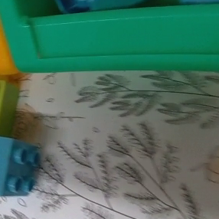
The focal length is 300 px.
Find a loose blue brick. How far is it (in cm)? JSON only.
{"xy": [7, 163], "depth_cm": 16.0}
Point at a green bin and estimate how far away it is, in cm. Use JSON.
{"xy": [141, 39], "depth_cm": 13.3}
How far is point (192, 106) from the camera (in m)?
0.16
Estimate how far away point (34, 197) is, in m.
0.18
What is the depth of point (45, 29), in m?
0.14
